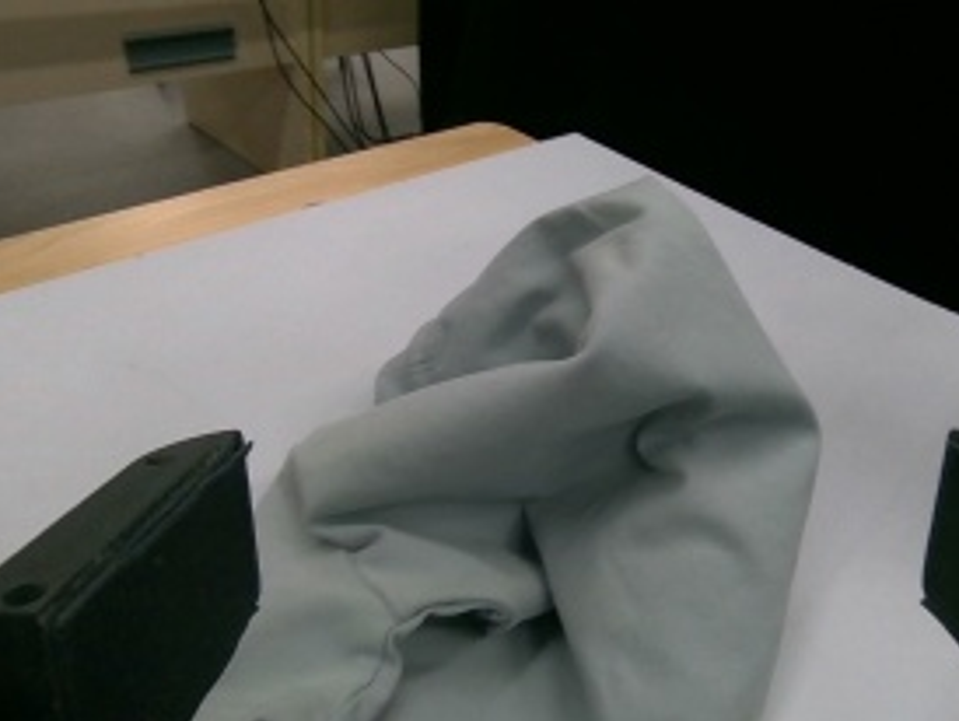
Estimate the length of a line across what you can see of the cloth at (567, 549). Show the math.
Actual size ≈ 18.3 cm
Opposite edges: (269, 483), (785, 597)
Size in pixels = √((785 - 269)² + (597 - 483)²) = 528 px
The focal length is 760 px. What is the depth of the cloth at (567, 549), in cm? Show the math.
Distance = focal length · actual size / size in pixels = 760 · 18.3 / 528 = 26.3 cm
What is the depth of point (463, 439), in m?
0.237
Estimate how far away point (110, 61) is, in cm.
130.9
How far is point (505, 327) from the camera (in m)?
0.283
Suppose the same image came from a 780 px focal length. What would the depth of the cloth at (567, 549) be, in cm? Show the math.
Distance = focal length · actual size / size in pixels = 780 · 18.3 / 528 = 27.0 cm
